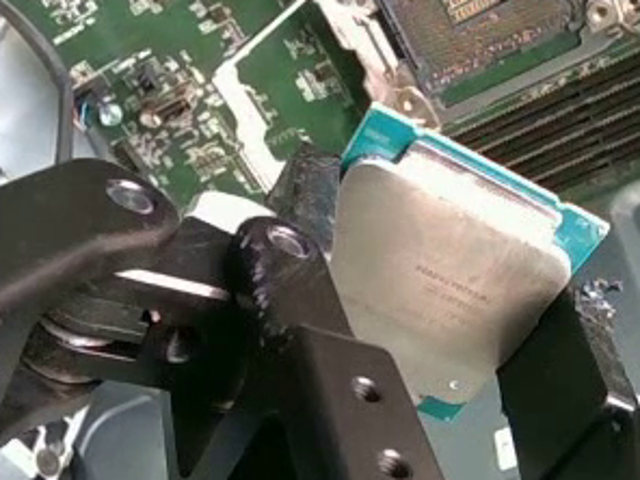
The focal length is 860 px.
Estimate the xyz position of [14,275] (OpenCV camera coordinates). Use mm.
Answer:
(-30, 4, 87)

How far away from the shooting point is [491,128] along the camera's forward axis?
31.1cm

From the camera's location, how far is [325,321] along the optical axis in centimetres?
10.1

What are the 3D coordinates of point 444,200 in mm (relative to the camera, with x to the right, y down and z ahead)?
(20, -6, 135)

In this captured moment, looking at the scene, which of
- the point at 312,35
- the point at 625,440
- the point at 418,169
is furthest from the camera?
the point at 312,35

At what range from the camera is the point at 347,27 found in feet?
0.94

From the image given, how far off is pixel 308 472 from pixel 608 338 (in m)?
0.07

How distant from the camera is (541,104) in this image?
11.98 inches

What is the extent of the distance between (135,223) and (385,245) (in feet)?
0.16

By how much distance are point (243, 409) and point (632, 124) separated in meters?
0.25

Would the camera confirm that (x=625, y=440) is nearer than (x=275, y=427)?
No

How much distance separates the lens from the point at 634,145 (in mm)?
310

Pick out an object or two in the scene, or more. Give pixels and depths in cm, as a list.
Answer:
- cpu (459,280): 13.9 cm

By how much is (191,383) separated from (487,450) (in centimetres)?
15.7

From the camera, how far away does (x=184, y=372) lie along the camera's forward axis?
0.11m

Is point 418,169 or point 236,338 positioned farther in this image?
point 418,169

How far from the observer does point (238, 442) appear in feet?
0.32

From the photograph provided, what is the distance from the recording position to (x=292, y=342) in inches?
3.62
